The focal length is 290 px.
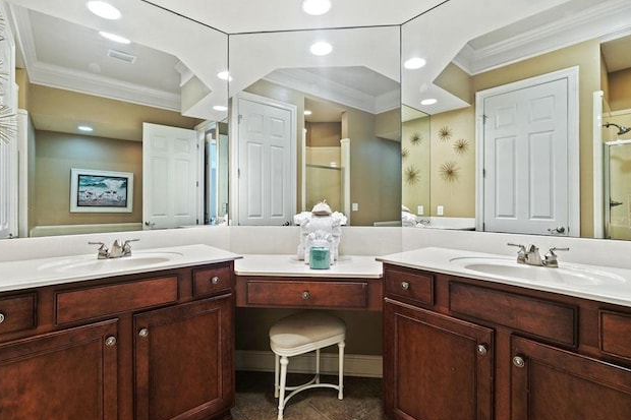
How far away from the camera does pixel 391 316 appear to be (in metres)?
1.50

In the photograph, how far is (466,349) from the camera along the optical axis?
122 centimetres

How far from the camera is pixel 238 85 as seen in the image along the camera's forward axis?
2120 mm

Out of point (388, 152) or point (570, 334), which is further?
point (388, 152)

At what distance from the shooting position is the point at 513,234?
1.57m

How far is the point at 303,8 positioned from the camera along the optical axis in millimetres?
1811

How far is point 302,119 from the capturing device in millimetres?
2109

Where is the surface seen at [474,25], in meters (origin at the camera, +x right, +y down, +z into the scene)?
(0.93, -1.07, 1.70)

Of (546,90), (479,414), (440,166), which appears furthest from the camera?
(440,166)

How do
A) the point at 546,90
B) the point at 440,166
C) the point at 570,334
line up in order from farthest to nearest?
the point at 440,166, the point at 546,90, the point at 570,334

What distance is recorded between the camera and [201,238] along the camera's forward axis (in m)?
2.03

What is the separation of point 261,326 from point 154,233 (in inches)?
39.7

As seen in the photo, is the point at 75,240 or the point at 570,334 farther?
the point at 75,240

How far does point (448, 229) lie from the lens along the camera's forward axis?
5.97 ft

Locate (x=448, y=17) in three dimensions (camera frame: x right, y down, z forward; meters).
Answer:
(0.81, -1.17, 1.77)

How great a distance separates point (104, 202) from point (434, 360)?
1960mm

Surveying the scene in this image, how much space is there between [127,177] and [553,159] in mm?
2337

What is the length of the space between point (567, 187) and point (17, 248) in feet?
8.92

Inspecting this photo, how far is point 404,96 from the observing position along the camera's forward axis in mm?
2005

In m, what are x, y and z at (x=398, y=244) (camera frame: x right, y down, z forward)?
(0.57, 0.24, 2.01)

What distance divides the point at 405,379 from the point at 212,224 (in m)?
1.53

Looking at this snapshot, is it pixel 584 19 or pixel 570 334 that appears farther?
pixel 584 19

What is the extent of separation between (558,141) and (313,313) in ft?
5.40
